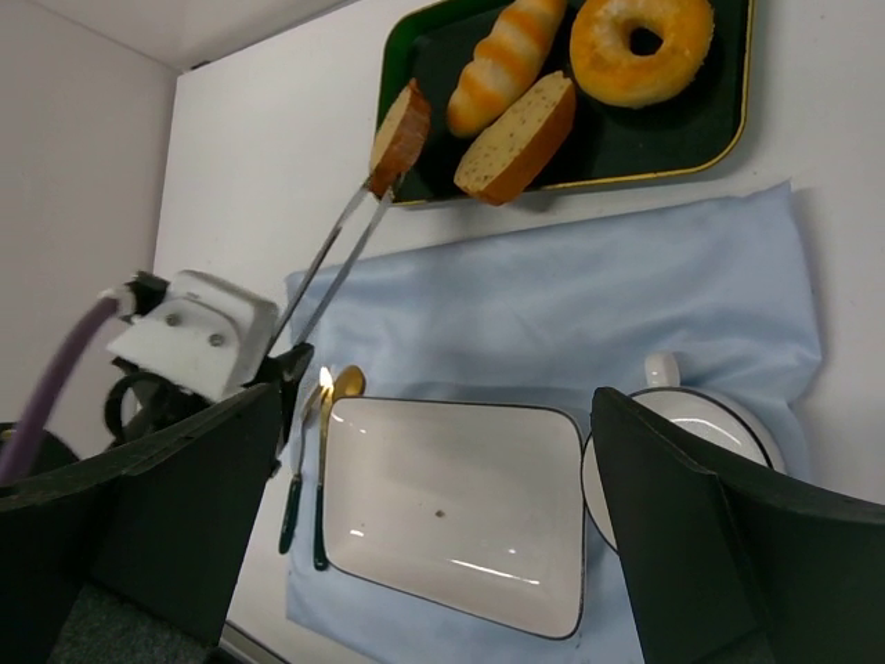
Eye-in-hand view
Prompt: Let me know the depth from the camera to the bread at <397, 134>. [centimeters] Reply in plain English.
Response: The bread at <397, 134> is at a depth of 39 centimeters.

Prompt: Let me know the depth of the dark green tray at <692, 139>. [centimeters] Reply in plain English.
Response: The dark green tray at <692, 139> is at a depth of 35 centimeters.

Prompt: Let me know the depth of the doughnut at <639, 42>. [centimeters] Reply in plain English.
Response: The doughnut at <639, 42> is at a depth of 37 centimeters.

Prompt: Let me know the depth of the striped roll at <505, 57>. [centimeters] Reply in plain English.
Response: The striped roll at <505, 57> is at a depth of 40 centimeters.

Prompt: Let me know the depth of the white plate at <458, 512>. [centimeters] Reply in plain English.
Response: The white plate at <458, 512> is at a depth of 43 centimeters.

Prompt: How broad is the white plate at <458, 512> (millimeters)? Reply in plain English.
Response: The white plate at <458, 512> measures 157 millimeters across.

